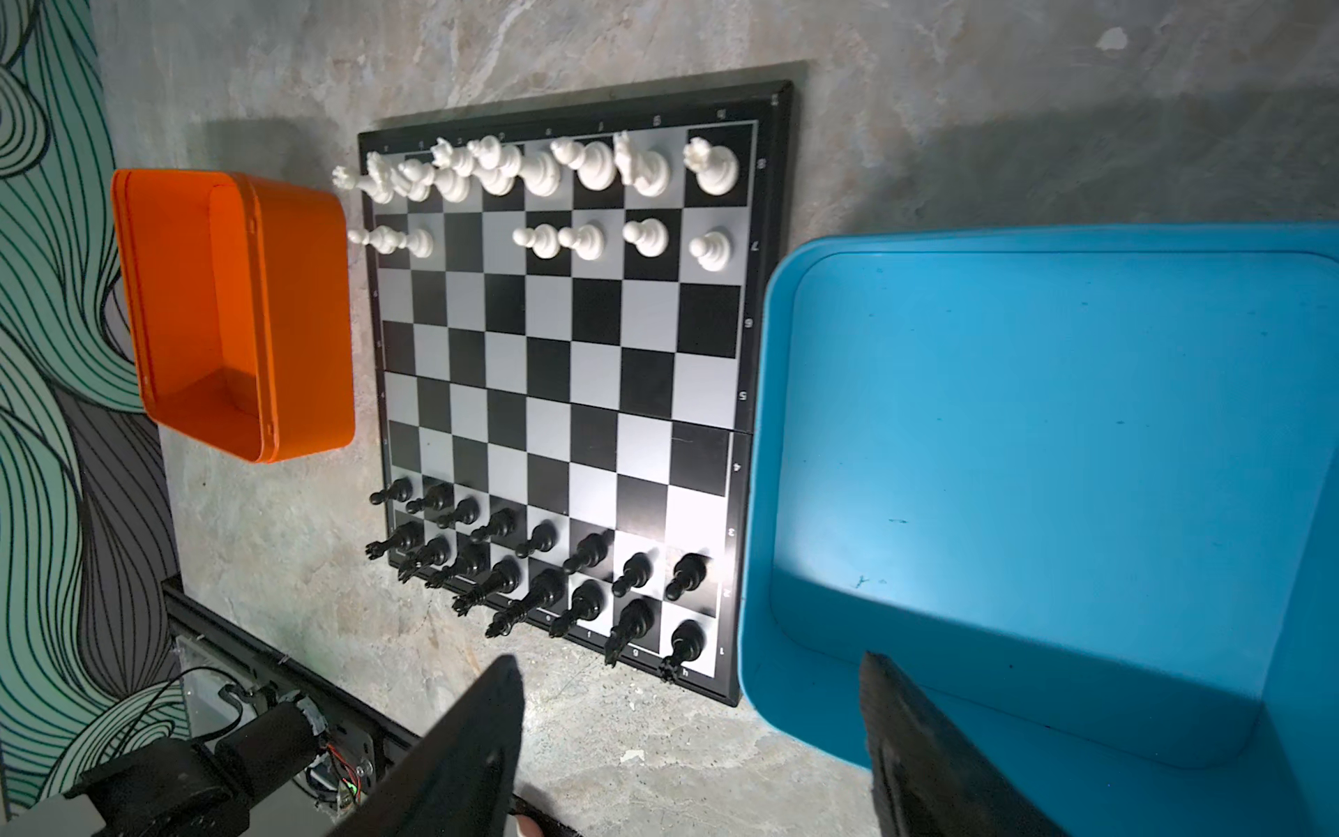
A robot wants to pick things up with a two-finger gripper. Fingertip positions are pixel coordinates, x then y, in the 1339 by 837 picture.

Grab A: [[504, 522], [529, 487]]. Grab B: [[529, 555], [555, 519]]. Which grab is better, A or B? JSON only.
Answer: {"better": "B", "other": "misses"}

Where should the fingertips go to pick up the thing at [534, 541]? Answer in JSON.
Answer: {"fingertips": [[515, 522], [570, 559]]}

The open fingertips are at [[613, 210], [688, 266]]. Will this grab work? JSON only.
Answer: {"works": true}

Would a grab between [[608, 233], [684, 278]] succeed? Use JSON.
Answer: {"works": true}

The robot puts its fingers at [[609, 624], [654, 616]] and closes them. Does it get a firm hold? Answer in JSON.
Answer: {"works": true}

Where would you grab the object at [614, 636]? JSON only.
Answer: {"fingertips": [[606, 607], [660, 637]]}

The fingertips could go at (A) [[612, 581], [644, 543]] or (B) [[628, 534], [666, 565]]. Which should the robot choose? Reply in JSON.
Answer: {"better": "A", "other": "misses"}

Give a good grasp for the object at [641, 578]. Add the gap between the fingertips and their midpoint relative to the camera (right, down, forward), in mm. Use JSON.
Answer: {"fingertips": [[617, 557], [655, 587]], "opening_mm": 26, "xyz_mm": [-28, 81, 256]}

